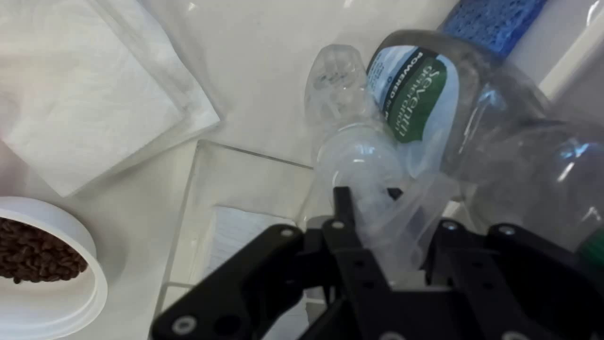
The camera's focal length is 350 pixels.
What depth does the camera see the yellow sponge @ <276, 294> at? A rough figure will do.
There isn't a yellow sponge in this view.

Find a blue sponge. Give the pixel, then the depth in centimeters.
<493, 21>, 23 centimeters

